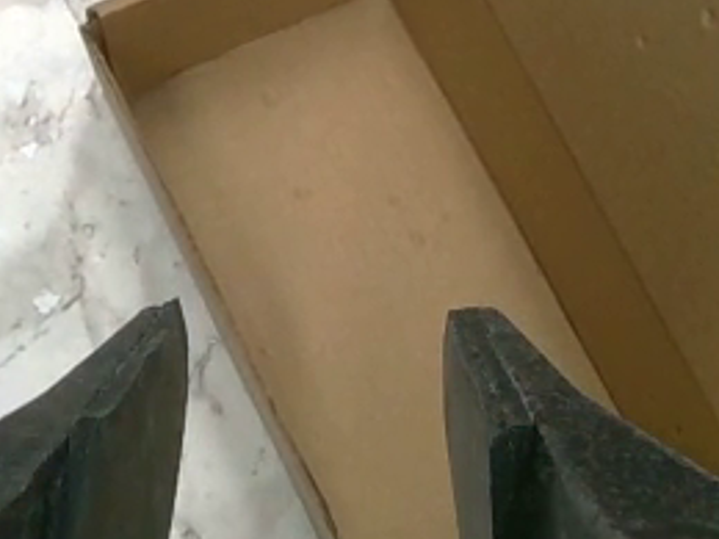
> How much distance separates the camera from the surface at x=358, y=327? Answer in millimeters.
roughly 304 millimeters
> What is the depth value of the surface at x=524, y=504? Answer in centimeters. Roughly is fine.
roughly 9 centimeters
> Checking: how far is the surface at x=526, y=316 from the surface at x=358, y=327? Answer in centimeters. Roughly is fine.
roughly 5 centimeters
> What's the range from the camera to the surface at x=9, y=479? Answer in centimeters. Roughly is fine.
roughly 9 centimeters
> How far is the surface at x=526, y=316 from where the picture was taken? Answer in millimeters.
roughly 312 millimeters
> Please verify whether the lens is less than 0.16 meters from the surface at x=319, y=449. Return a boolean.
false
